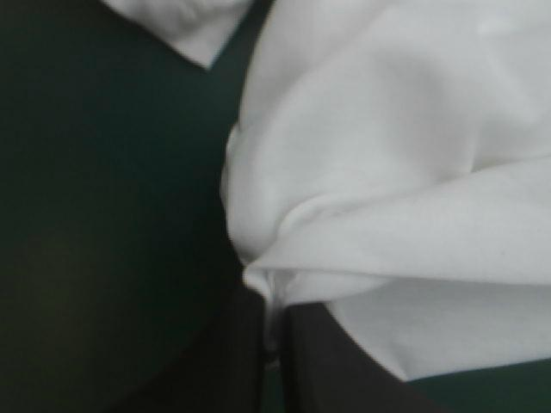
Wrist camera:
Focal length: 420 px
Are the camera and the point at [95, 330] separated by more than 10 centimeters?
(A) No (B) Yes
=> (B) Yes
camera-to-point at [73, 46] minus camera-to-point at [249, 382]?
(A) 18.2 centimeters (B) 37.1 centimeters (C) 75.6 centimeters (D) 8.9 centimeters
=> (D) 8.9 centimeters
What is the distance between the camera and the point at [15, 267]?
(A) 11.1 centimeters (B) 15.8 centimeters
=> (B) 15.8 centimeters
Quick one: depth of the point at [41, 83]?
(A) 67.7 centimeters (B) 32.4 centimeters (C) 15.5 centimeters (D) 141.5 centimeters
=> (C) 15.5 centimeters
